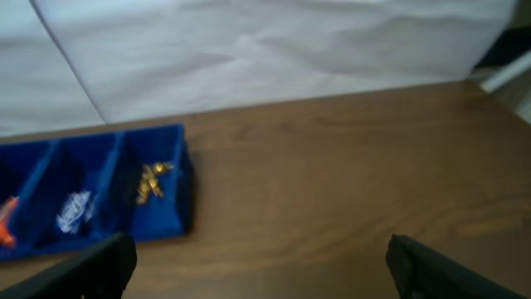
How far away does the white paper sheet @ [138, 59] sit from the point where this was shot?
The camera is 469 mm from the white paper sheet @ [138, 59].
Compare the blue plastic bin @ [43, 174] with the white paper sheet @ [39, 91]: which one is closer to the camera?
The nearer one is the blue plastic bin.
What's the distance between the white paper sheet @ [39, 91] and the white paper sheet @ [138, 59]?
Roughly 195 mm in a straight line.
